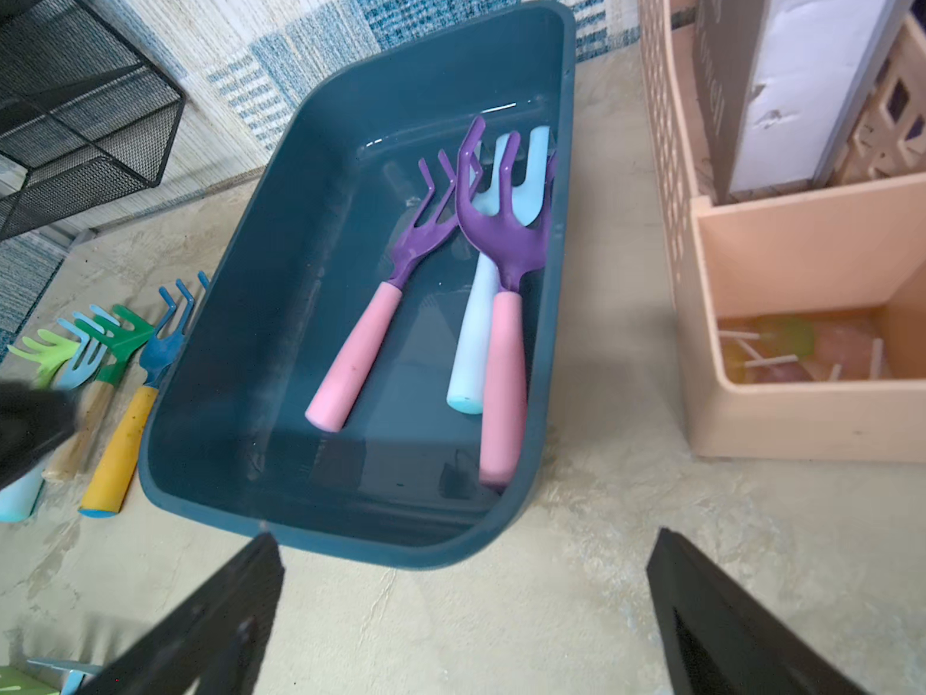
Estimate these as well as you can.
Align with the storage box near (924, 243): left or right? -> Hmm, right.
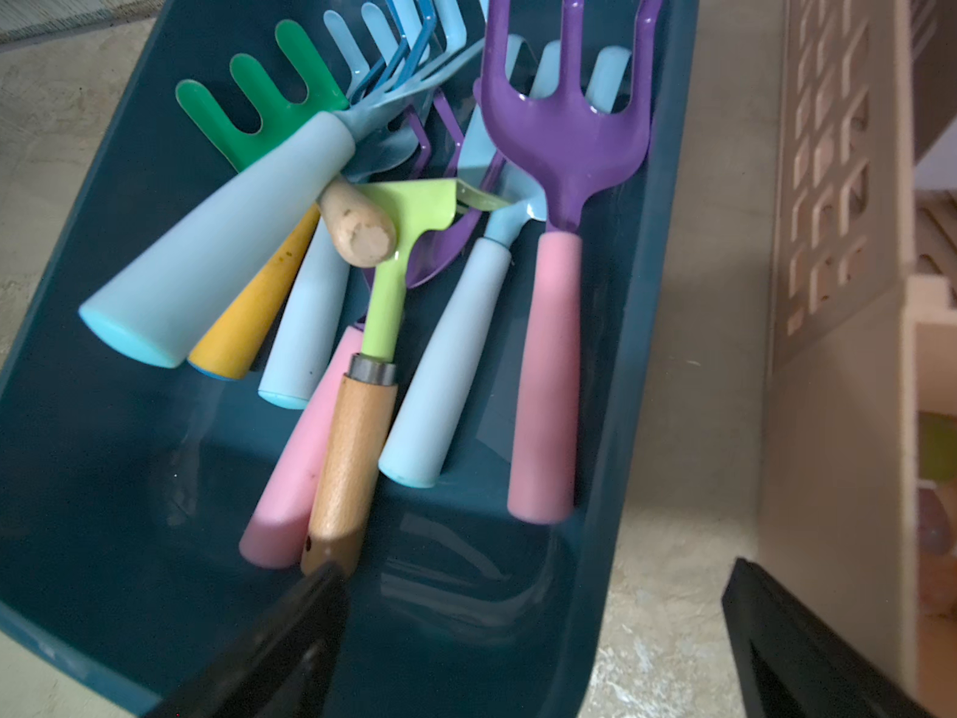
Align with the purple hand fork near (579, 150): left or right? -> Hmm, right.
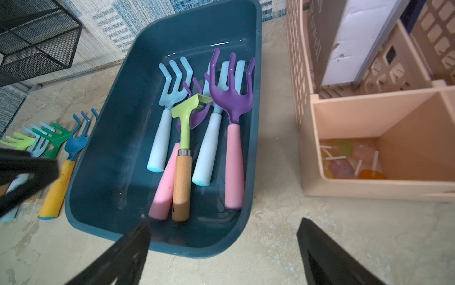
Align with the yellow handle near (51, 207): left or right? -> Hmm, left.
